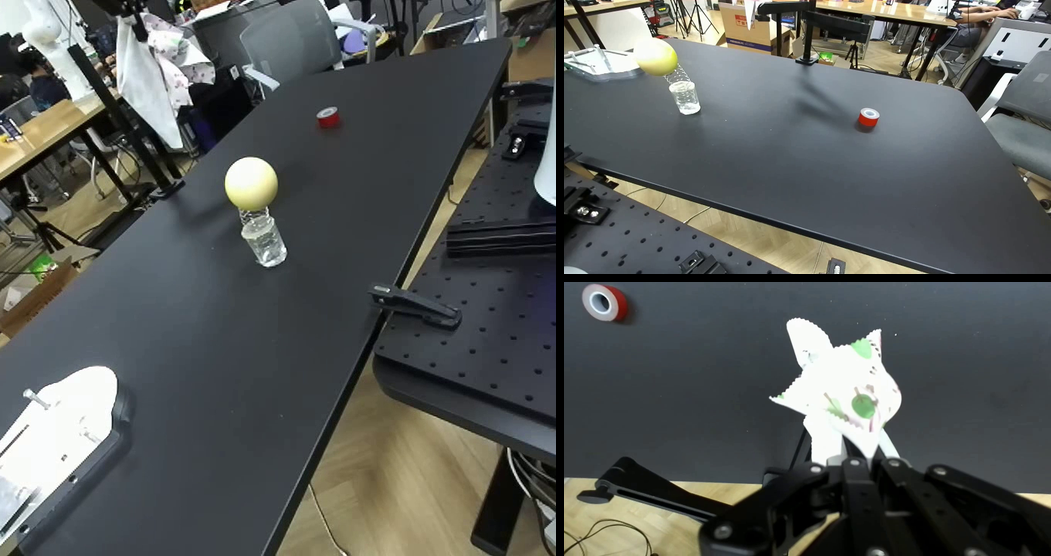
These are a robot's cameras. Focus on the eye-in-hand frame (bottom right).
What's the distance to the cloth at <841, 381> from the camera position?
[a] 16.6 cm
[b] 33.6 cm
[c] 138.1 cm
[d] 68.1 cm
[a]
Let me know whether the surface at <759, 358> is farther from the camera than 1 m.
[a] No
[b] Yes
[a]
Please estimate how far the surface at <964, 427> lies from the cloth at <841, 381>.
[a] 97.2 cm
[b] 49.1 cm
[b]
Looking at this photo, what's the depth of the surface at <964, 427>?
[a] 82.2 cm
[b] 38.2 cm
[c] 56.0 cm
[c]
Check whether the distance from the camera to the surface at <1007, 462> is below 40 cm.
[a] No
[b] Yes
[a]
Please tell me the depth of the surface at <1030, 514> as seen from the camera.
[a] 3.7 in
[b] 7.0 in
[a]
